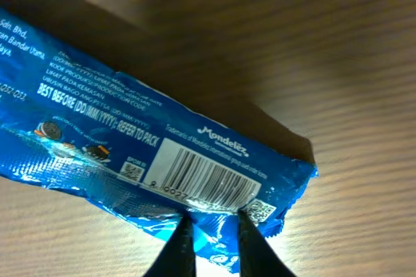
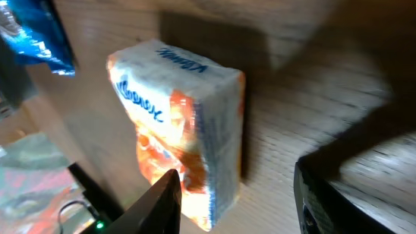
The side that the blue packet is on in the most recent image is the left.
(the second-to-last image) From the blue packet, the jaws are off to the right as seen in the photo.
